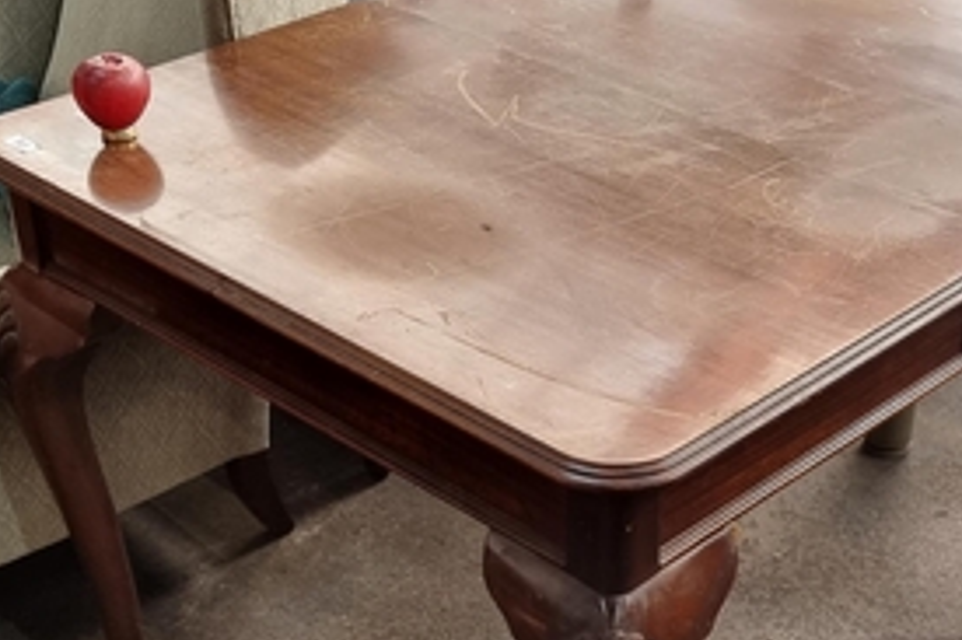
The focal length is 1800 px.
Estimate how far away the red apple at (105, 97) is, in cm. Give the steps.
Edge pixels: (112, 52), (112, 143)
Actual size ≈ 8.4 cm
Size in pixels = 143 - 52 = 91 px
Distance from the camera = focal length * actual size / size in pixels = 1800 * 8.4 / 91 = 166.2 cm
